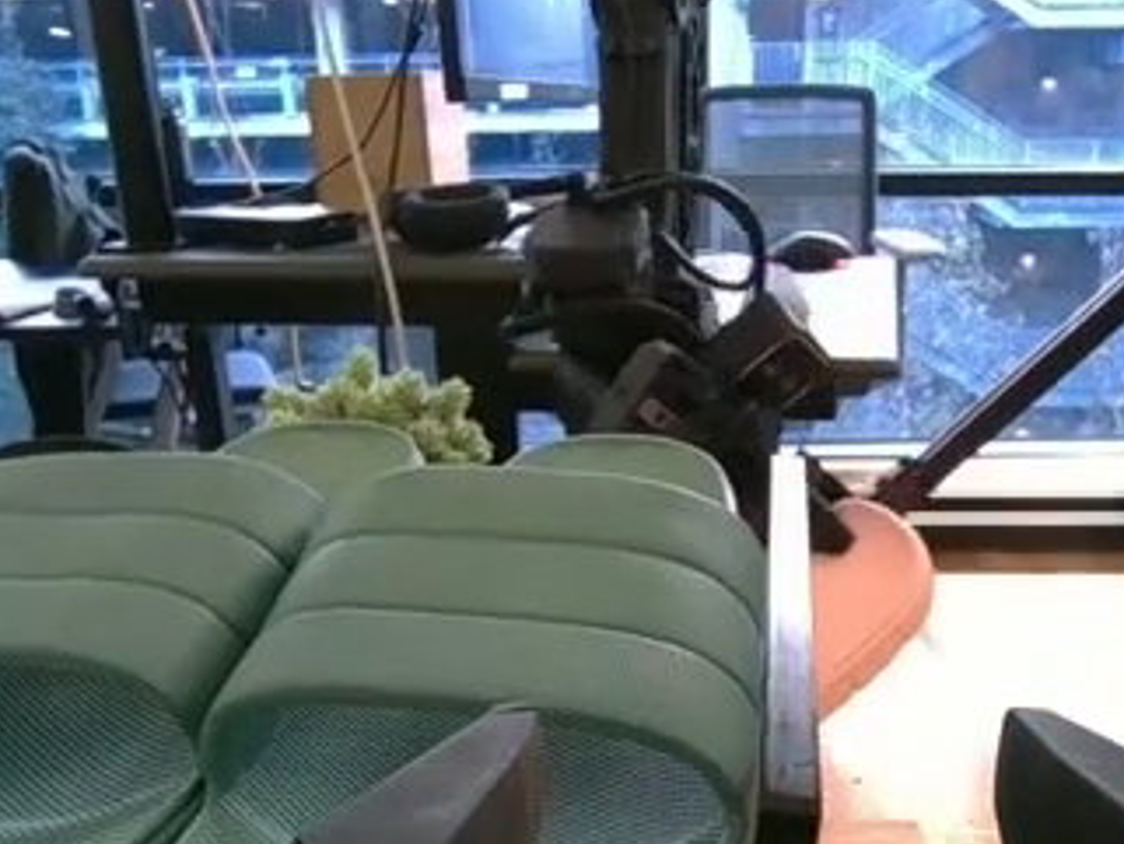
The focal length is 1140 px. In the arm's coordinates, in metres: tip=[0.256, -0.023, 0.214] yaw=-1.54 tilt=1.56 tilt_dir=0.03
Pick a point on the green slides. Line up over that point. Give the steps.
Green slides: pixel (250, 730)
Going straight down, the gripper lands: below the picture
Gap right in the picture ≈ -0.087 m
Gap up in the picture ≈ 0.086 m
Picture right, in the arm's axes = (cos(yaw), sin(yaw)) = (cos(-1.54), sin(-1.54)) = (0.031, -1.000)
Picture up, in the arm's axes = (-sin(yaw), cos(yaw)) = (1.000, 0.031)
Move = gap right × picture right + gap up × picture up = -0.087 × (0.031, -1.000) + 0.086 × (1.000, 0.031) = (0.083, 0.090) m
Target = tip + move = (0.256, -0.023) + (0.083, 0.090) = (0.339, 0.067) m
Distance to move = √(0.083² + 0.090²) = 0.122 m
Lined up already (within 0.02 m)? 0.122 ≥ 0.02, so no
